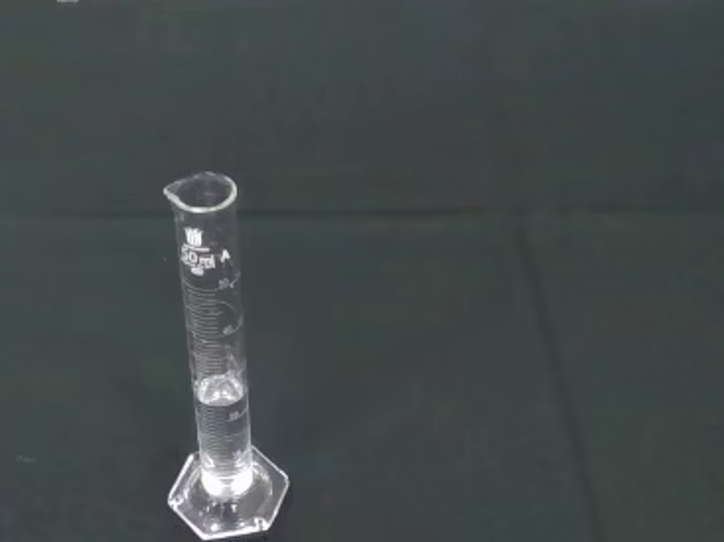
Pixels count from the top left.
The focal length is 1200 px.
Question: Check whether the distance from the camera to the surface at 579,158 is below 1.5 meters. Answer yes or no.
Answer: Yes.

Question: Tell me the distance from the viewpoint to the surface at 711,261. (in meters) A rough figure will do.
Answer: Its depth is about 0.77 meters.

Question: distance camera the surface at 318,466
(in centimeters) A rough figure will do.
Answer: It's roughly 64 centimeters from the lens.

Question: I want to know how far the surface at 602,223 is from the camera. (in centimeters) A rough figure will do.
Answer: The camera is 80 centimeters from the surface at 602,223.

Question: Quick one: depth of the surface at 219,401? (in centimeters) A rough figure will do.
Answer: About 56 centimeters.

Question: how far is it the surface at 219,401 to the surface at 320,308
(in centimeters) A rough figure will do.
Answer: Roughly 18 centimeters.

